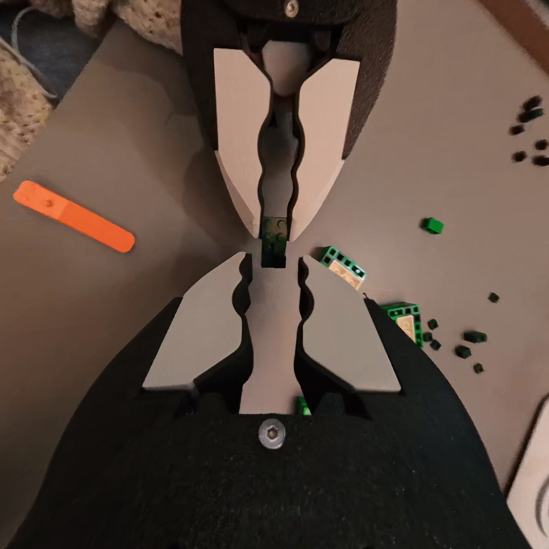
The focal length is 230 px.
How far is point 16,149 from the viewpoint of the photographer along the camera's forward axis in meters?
0.174

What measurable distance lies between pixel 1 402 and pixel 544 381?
1.666ft

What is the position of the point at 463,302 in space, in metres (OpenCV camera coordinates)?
(0.195, 0.029, 0.237)

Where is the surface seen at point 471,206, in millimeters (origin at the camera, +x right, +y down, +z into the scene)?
(201, -70, 235)

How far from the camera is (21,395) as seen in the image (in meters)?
0.159

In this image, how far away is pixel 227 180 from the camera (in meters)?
0.130

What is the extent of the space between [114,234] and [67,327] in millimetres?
75

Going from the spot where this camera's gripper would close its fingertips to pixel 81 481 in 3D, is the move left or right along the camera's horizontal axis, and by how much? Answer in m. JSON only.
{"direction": "left", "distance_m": 0.038}

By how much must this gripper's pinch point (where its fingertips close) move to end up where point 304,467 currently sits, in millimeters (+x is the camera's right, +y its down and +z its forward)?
(6, 47, -99)

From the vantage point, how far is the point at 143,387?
0.062 metres

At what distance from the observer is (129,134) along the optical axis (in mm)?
170

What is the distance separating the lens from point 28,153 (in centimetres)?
15.7

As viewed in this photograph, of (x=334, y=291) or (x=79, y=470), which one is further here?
(x=334, y=291)

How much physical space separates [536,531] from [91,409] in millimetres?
475

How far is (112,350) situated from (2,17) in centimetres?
31.6

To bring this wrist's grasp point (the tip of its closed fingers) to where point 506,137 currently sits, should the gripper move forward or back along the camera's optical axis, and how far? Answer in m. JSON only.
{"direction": "forward", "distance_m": 0.097}

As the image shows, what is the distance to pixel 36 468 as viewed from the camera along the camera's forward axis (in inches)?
6.37

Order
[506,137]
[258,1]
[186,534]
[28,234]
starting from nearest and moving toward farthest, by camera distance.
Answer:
1. [186,534]
2. [258,1]
3. [28,234]
4. [506,137]

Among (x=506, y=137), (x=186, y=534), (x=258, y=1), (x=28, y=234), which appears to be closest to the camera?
(x=186, y=534)

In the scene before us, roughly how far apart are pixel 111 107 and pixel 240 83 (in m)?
0.122

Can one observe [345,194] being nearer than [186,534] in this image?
No

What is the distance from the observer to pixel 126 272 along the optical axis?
17.2 cm

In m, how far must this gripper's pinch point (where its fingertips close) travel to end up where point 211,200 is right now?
0.081

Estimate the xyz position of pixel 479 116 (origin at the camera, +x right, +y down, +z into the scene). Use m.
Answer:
(0.207, -0.160, 0.233)

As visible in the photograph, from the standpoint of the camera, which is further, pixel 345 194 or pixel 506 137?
pixel 506 137

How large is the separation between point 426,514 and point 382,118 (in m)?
0.263

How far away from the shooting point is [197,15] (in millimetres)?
98
